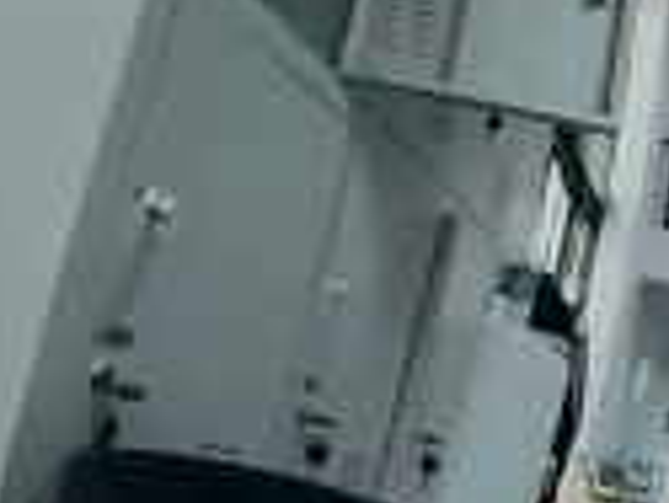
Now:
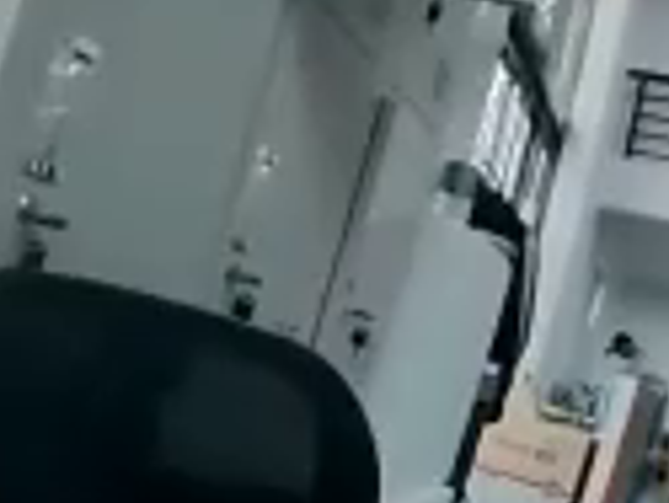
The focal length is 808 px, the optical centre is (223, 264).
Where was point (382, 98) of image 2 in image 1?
[446, 215]
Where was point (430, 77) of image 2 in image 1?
[491, 186]
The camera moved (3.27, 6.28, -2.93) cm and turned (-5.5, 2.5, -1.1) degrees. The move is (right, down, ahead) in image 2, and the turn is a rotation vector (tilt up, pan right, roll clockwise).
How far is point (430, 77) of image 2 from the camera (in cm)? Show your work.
Same point in image 1: (491, 186)
Lens distortion: too large to triangulate
Depth by eye ~ 120.1 cm
